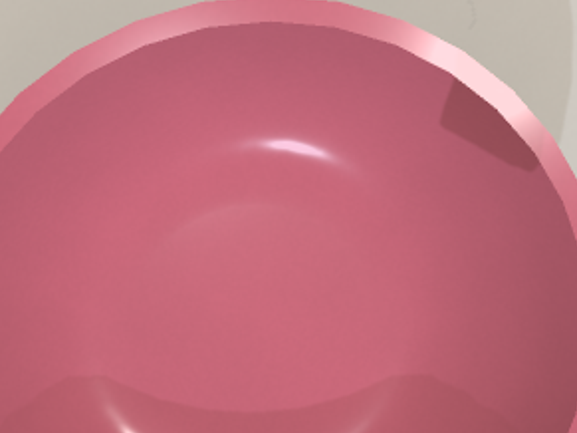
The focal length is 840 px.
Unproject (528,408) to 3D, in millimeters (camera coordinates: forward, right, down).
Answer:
(129, 36, 29)

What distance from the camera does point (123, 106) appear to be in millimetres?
116

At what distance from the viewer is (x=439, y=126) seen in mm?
121

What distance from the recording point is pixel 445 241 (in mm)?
133

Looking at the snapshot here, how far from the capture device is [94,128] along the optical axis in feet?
0.380

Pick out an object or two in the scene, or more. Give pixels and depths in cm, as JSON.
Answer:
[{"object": "bowl", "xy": [256, 328], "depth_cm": 13.5}]

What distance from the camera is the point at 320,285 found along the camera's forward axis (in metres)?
0.136

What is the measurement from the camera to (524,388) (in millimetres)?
129

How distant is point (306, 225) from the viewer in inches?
5.26

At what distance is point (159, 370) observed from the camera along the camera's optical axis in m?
0.134
